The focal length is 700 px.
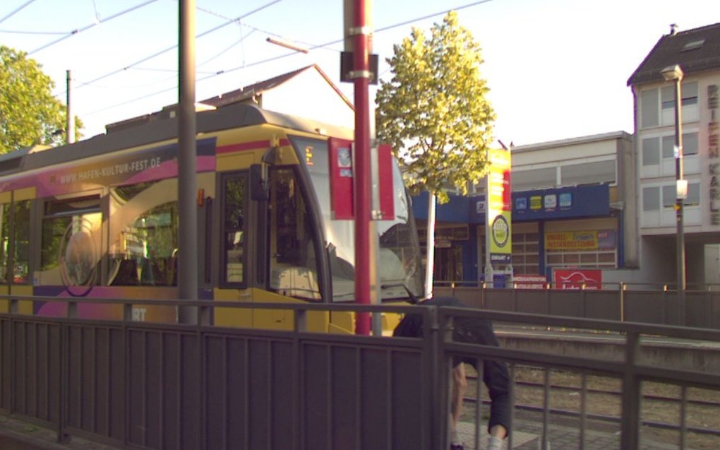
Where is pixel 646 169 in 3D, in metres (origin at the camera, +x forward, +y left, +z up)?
(37.98, -15.00, 2.77)

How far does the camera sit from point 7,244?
10.8 meters

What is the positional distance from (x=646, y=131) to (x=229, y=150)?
114ft

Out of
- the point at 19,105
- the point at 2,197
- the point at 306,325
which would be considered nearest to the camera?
the point at 306,325

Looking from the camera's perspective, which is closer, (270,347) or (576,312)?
(576,312)

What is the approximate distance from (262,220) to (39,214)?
15.0 feet

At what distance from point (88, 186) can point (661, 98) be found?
34.8 metres

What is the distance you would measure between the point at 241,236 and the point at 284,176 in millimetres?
1363

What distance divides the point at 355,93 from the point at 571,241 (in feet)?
124

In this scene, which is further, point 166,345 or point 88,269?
point 88,269

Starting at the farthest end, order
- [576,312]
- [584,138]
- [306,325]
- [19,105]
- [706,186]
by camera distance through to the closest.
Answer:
[19,105] > [584,138] > [706,186] > [306,325] > [576,312]

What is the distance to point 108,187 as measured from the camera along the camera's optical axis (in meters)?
9.03

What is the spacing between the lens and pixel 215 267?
303 inches

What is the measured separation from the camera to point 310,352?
7120 mm

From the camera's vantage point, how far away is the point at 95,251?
9030mm

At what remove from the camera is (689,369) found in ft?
33.2

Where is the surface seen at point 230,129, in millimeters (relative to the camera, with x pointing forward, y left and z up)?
(8033, 1498, 1060)

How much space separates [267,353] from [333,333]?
81 centimetres

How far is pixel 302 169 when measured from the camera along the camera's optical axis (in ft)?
24.5

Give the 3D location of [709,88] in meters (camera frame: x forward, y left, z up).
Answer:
(36.17, -17.26, 6.52)

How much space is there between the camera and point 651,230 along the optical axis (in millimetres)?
37653

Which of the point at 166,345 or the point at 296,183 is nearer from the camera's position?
the point at 296,183

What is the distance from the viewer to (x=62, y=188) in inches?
382
